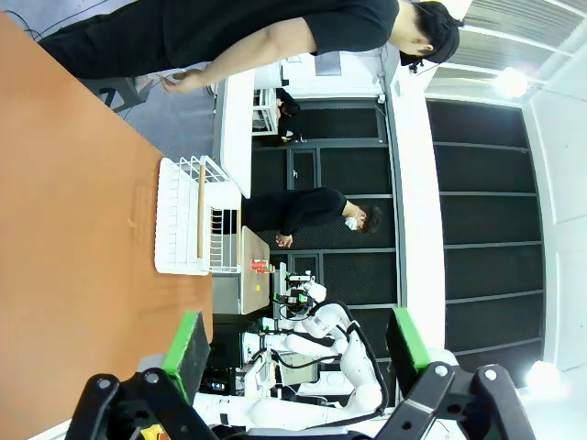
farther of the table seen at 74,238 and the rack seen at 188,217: The rack.
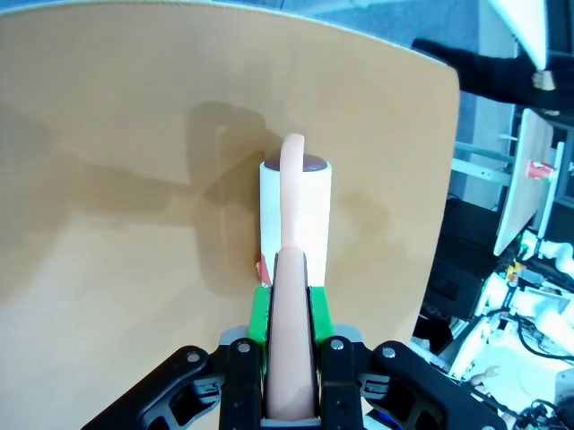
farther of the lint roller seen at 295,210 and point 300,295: The lint roller seen at 295,210.
